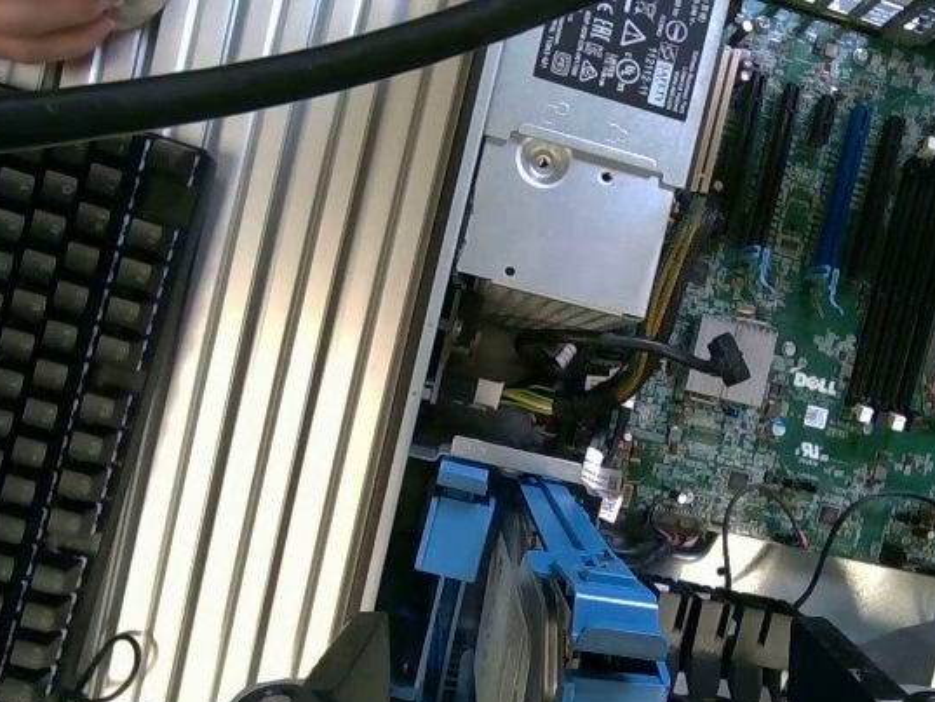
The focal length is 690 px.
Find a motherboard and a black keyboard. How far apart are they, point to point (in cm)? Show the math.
Motherboard: pixel (908, 384), depth ≈ 39.0 cm
Black keyboard: pixel (87, 227), depth ≈ 32.4 cm
Difference in the image plane ≈ 43.3 cm
Depth difference = 39.0 − 32.4 = 6.6 cm
Total distance = √(difference in the image plane² + depth difference²) = √(43.3² + 6.6²) = 43.8 cm
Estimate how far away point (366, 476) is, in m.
0.381
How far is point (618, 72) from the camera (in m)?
0.214
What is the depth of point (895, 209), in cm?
38.3
